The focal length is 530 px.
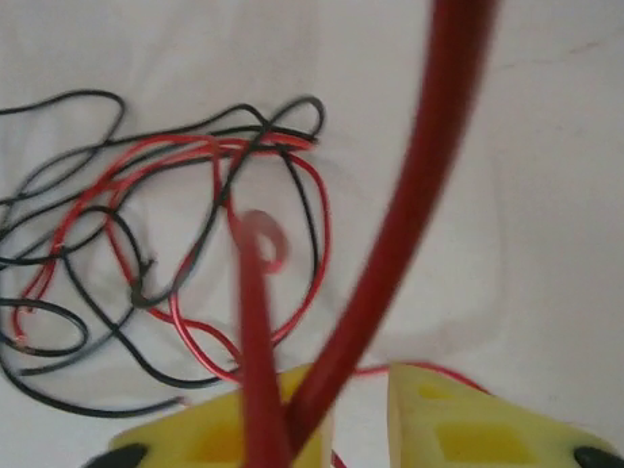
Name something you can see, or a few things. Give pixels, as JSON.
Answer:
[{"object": "tangled cables", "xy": [127, 248]}, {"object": "steep red strand", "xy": [446, 92]}]

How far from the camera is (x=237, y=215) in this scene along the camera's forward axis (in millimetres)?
259

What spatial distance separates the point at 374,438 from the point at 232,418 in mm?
159

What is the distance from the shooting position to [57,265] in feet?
0.89

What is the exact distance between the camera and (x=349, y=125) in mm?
263

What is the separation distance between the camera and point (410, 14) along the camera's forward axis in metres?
0.28

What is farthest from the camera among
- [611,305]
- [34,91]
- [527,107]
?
[34,91]

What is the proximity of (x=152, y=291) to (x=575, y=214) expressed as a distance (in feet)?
0.65

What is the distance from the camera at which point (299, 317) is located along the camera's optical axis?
0.778ft

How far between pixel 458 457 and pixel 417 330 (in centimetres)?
15.7

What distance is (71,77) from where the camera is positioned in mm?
307

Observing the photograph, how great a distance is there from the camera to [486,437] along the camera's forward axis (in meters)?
0.07

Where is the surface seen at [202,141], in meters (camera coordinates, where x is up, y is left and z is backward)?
(0.048, 0.056, -0.275)

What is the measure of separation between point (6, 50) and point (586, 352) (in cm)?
35.2

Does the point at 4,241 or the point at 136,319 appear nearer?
the point at 136,319

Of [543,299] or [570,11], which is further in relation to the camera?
[570,11]

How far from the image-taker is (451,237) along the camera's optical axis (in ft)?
0.77

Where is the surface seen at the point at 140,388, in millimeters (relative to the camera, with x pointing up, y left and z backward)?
(-68, 75, -245)
